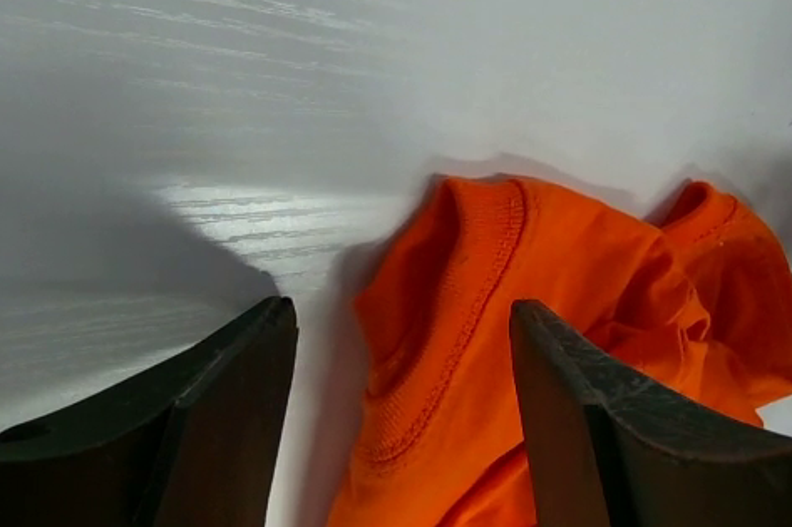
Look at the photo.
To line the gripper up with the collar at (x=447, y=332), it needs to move 1cm to the right.
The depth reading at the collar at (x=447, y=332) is 16cm.
